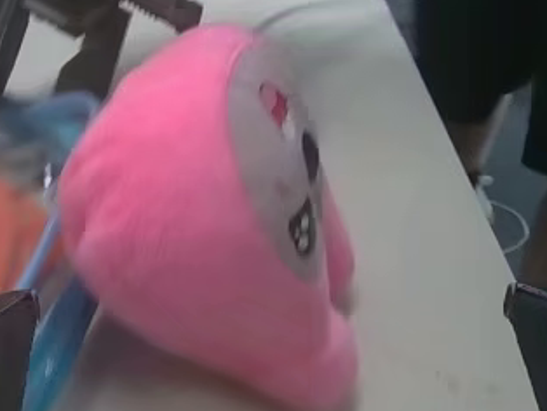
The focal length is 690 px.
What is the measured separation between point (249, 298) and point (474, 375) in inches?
3.00

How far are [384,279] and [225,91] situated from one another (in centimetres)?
9.5

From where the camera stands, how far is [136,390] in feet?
0.543

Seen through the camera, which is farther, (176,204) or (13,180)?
(13,180)

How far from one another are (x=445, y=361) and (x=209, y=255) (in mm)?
85

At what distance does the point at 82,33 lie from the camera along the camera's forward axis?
0.270 meters

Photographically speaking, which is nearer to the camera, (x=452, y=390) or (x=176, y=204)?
(x=176, y=204)

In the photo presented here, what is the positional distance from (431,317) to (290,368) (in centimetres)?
6.2

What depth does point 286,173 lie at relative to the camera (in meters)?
0.154

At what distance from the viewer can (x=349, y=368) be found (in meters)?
0.170

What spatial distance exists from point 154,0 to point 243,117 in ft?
0.449

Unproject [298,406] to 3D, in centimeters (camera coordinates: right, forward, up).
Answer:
(0.6, 16.8, -5.0)

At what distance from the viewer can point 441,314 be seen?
207 mm

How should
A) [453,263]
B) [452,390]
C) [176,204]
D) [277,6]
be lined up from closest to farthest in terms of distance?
[176,204] < [452,390] < [453,263] < [277,6]

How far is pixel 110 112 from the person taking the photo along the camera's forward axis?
15.7 cm

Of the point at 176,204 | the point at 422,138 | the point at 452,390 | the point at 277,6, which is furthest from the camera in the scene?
the point at 277,6

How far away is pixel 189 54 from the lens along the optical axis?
0.161 metres

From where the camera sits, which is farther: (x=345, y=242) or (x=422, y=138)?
(x=422, y=138)

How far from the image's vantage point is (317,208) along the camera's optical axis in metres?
0.166

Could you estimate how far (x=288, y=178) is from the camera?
6.08 inches

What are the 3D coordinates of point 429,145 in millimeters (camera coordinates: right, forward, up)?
(64, 297, 24)

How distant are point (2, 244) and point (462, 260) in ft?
0.474

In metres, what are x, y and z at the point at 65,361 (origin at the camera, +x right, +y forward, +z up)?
(-0.050, 0.157, -0.037)
